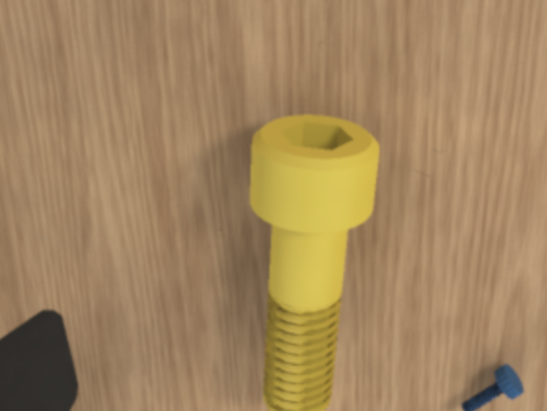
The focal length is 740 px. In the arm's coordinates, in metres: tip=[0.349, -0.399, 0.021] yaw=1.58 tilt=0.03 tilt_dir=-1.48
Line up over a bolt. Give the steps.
Bolt: pixel (307, 248)
Spot straight below the gripper: (375, 110)
Error right in the image ≈ -0.015 m
Error up in the image ≈ -0.027 m
Image right, in the arm's axes = (cos(yaw), sin(yaw)) = (cos(1.58), sin(1.58)) = (-0.009, 1.000)
Image up, in the arm's axes = (-sin(yaw), cos(yaw)) = (-1.000, -0.009)
Move = error right × image right + error up × image up = -0.015 × (-0.009, 1.000) + (-0.027) × (-1.000, -0.009) = (0.027, -0.015) m
Target = tip + move = (0.349, -0.399) + (0.027, -0.015) = (0.376, -0.414) m
Distance to move = √(0.027² + (-0.015)²) = 0.031 m
Lined up to begin with (within 0.02 m)? 0.031 ≥ 0.02, so no
